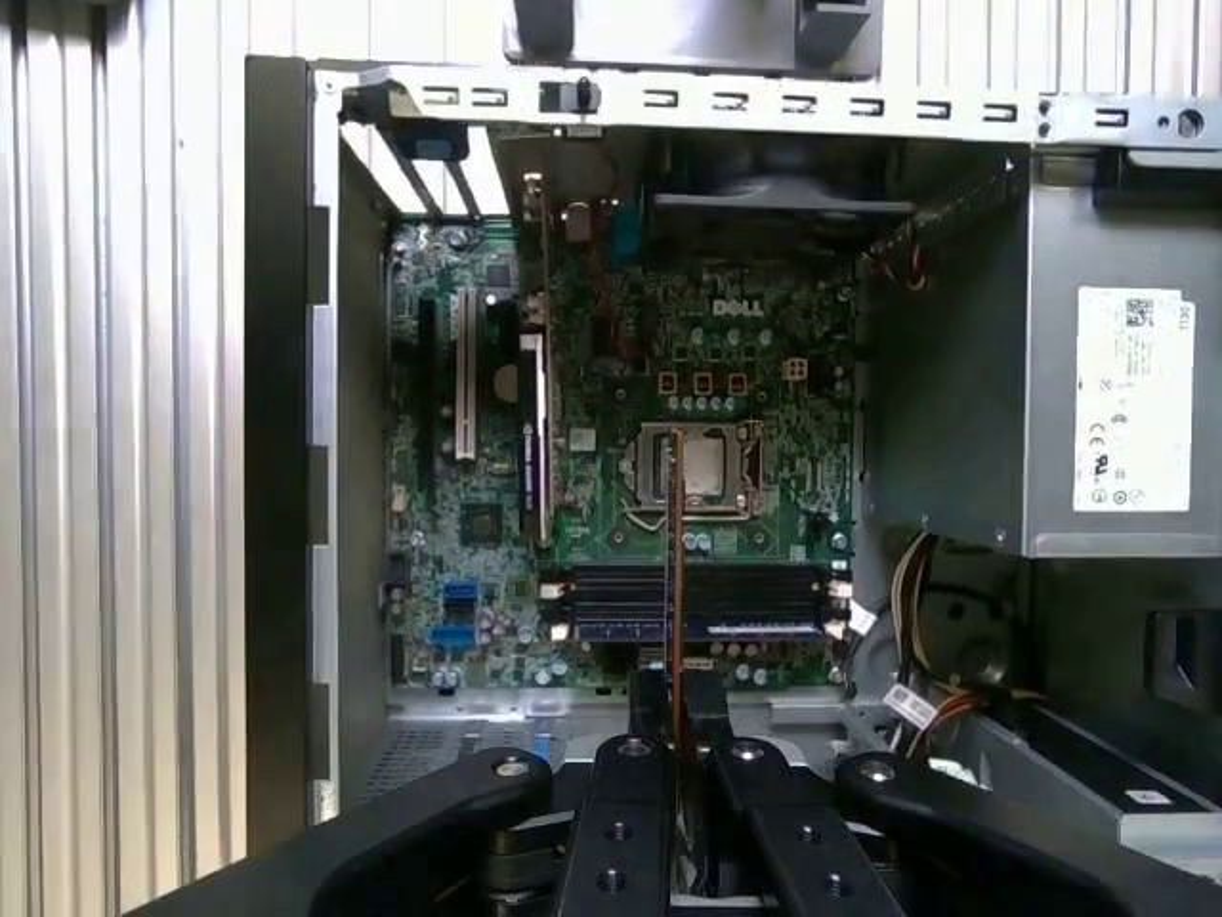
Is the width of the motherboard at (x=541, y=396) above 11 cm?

yes

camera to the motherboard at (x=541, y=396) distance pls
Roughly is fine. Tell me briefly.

Estimated at 32 cm.

